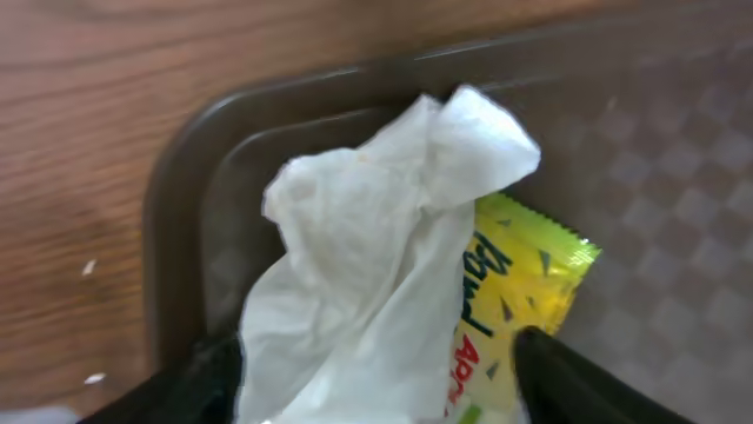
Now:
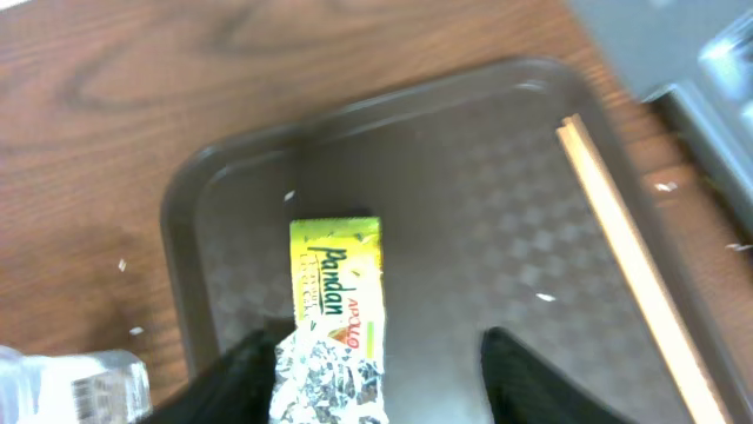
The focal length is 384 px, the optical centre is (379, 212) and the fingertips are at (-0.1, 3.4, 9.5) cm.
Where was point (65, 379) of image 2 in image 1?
out of view
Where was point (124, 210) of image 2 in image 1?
[103, 182]
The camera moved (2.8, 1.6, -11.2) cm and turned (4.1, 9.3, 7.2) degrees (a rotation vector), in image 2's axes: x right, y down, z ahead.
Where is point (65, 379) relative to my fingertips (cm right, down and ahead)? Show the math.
Same point in image 1: out of view, so can't triangulate
Estimated depth ≈ 16.5 cm
Right of the camera ≈ -13.7 cm
Down from the camera ≈ 7.3 cm
Offset = (right, down, depth) - fingertips = (-13.7, 7.3, 16.5) - (-0.1, 3.4, 9.5) = (-13.6, 3.9, 7.0) cm
Between the fingers? no
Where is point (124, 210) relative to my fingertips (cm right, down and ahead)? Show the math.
Same point in image 1: (103, 182)
Lens distortion: small
Corrected for the turn = (103, 182) rotated by (-4.1, -9.3, -7.2) degrees = (-5, 251)
Parallax in x = -5 - 124 = -129 px
Pixels from centre = -5 - 379 = -384 px
Depth = (focal length · move right - pixels from centre · move ahead) / parallax = (384 · 2.8 - (-384) · (-11.2)) / (-129) = (1075.2 - 4300.8) / (-129) = -3225.6 / (-129) = 25.0 cm
Right of the camera ≈ -16.9 cm
Down from the camera ≈ -0.2 cm
Offset = (right, down, depth) - fingertips = (-16.9, -0.2, 25.0) - (-0.1, 3.4, 9.5) = (-16.8, -3.6, 15.5) cm
Between the fingers? no
